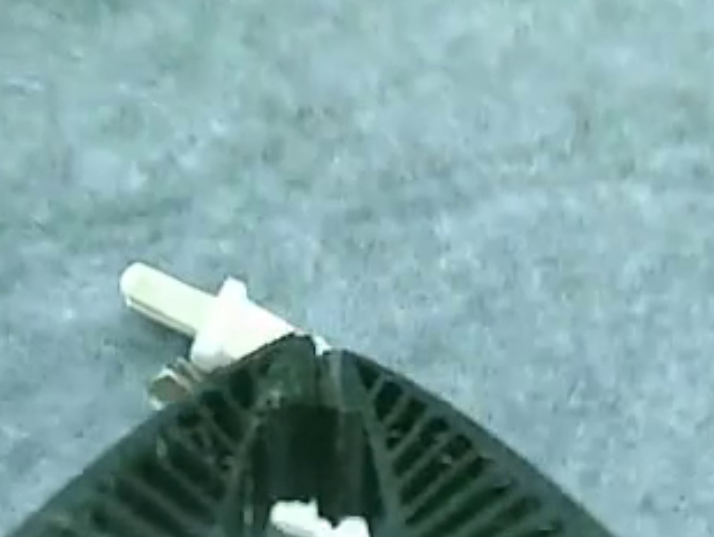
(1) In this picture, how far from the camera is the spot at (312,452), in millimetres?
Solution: Roughly 121 mm from the viewpoint.
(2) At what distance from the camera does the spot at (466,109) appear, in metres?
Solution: Looks like 0.198 m.
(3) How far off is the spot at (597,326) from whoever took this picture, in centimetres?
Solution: About 19.4 cm from the camera.
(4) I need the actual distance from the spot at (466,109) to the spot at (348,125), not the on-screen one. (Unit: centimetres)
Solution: 2.3 cm
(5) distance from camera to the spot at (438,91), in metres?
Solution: Roughly 0.198 m from the viewpoint.
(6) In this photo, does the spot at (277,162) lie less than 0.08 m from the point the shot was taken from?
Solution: No.
